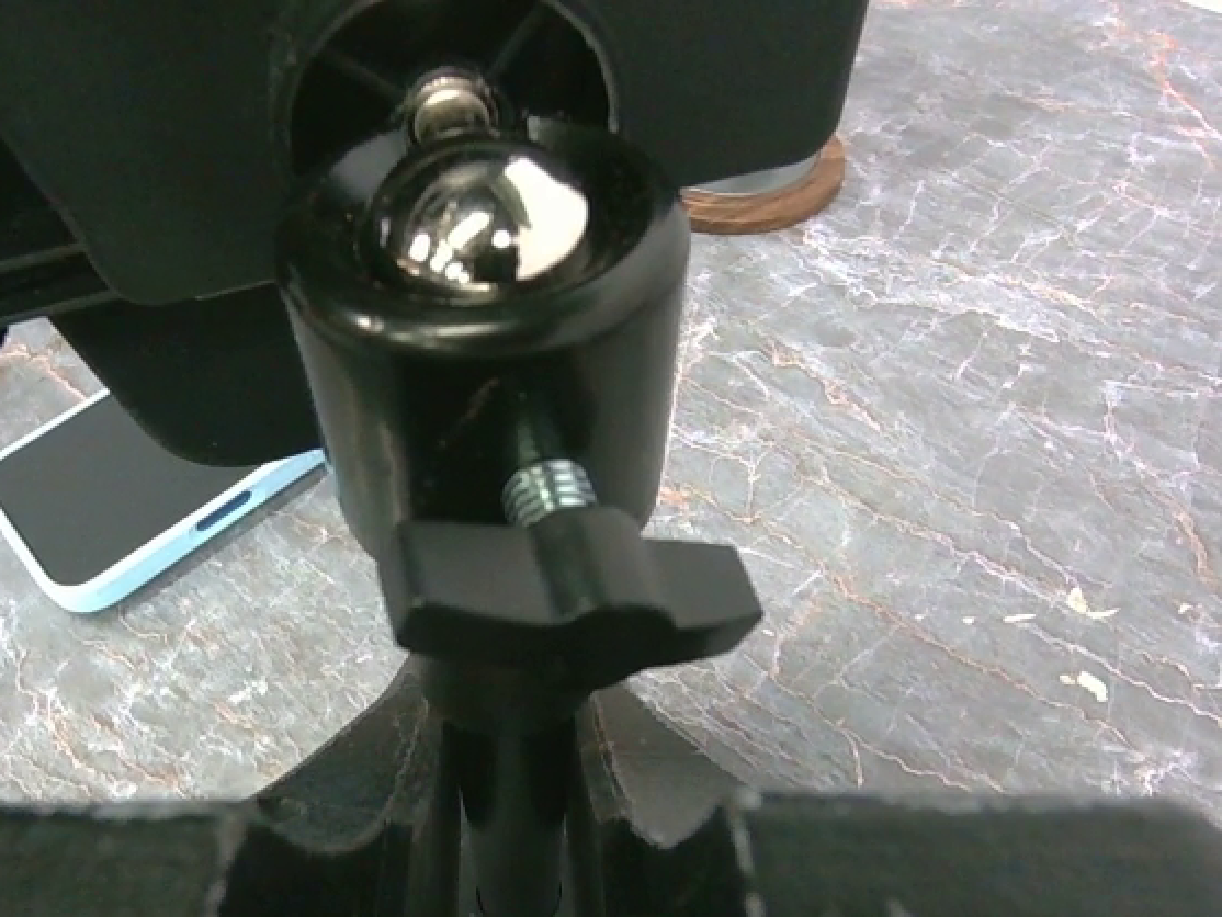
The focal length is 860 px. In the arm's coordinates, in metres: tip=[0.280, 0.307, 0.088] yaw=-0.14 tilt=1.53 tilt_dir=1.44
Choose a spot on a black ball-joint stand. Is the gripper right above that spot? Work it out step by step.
Black ball-joint stand: at (505, 865)
Going straight down, the gripper lands at: (518, 648)
Gap right in the image ≈ -0.002 m
Gap up in the image ≈ -0.038 m
Image right, in the arm's axes = (cos(yaw), sin(yaw)) = (cos(-0.14), sin(-0.14)) = (0.990, -0.140)
Image up, in the arm's axes = (-sin(yaw), cos(yaw)) = (0.140, 0.990)
Move = gap right × image right + gap up × image up = -0.002 × (0.990, -0.140) + (-0.038) × (0.140, 0.990) = (-0.007, -0.037) m
Goal = tip + move = (0.280, 0.307) + (-0.007, -0.037) = (0.273, 0.270) m
Distance to move = √((-0.007)² + (-0.037)²) = 0.038 m
Lined up (within 0.02 m)? 0.038 ≥ 0.02, so no
